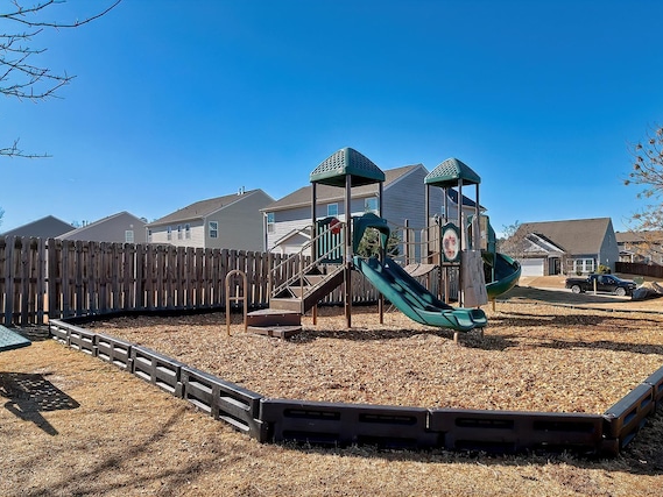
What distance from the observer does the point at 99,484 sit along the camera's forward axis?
2793 mm

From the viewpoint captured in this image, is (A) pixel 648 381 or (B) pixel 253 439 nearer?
(B) pixel 253 439

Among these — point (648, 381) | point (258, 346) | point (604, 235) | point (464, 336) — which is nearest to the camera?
point (648, 381)

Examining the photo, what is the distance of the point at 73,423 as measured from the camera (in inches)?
151

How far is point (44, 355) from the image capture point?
6.45 m

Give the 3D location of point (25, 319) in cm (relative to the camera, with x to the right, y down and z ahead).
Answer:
(-587, 136, 852)

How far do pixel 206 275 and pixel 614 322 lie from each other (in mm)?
10154

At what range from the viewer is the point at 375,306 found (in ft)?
48.3

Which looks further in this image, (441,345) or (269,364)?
(441,345)

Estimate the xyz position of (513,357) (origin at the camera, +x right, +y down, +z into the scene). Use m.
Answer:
(2.62, 1.58, 6.37)

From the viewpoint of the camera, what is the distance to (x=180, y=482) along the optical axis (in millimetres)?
2828

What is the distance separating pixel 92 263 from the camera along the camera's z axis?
31.4 feet

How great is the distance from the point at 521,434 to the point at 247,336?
5.30m

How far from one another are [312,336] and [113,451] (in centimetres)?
488

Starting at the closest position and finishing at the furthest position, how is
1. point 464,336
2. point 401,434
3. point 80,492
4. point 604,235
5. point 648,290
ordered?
point 80,492, point 401,434, point 464,336, point 648,290, point 604,235

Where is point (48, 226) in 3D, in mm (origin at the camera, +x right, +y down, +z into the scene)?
(-28635, -2237, 44996)

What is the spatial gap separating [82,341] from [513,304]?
45.9 feet

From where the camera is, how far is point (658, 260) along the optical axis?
167 ft

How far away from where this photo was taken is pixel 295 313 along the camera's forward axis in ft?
27.0

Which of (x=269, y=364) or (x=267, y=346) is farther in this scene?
(x=267, y=346)

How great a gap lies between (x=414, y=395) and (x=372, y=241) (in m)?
13.8

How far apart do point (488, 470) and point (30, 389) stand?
4.68 meters

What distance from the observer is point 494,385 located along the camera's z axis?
4844 mm
